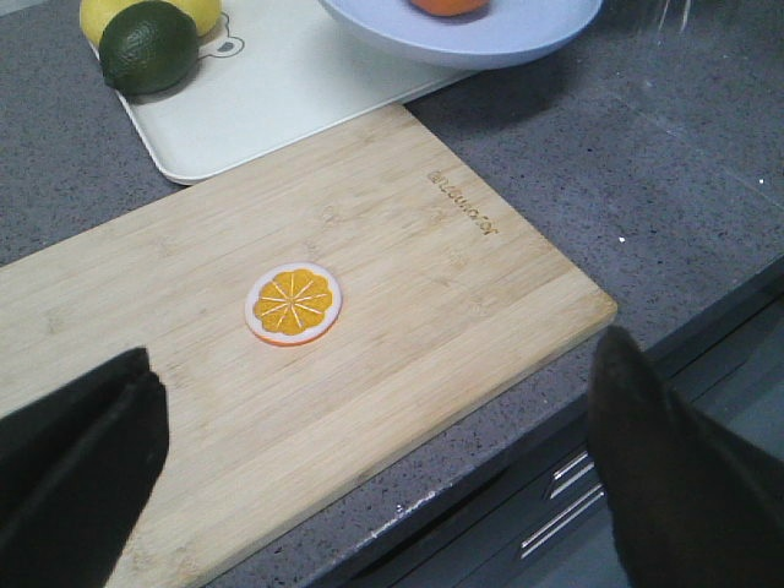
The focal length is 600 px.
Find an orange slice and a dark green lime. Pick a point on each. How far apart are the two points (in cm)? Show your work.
Orange slice: pixel (295, 300), depth ≈ 35.4 cm
Dark green lime: pixel (148, 49), depth ≈ 47.8 cm
Offset in the image plane ≈ 23.4 cm
Depth offset = 47.8 - 35.4 = 12.4 cm
Straight-line distance = √(offset in the image plane² + depth offset²) = √(23.4² + 12.4²) = 26.5 cm
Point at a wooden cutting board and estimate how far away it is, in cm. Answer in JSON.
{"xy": [461, 300], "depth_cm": 35.4}
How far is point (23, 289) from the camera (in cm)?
37.0
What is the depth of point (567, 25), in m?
0.452
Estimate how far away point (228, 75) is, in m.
0.534
